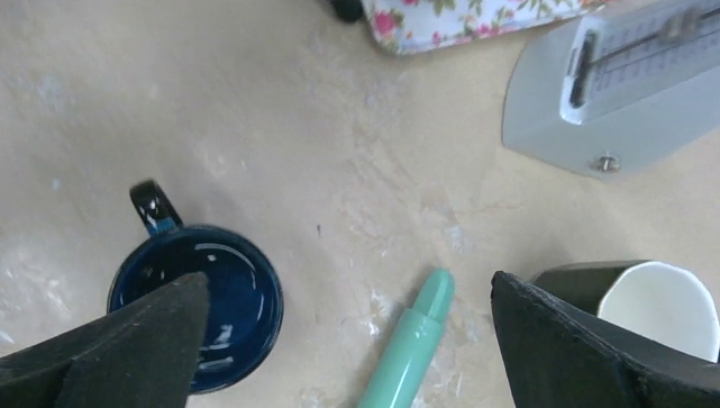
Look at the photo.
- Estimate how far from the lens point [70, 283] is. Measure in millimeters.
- That's 317 mm.
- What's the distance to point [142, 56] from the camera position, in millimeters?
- Roughly 341 mm from the viewpoint.
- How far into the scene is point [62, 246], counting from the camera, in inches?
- Maybe 12.5 in.
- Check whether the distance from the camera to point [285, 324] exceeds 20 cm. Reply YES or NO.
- YES.
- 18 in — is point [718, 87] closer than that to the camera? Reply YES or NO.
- YES.
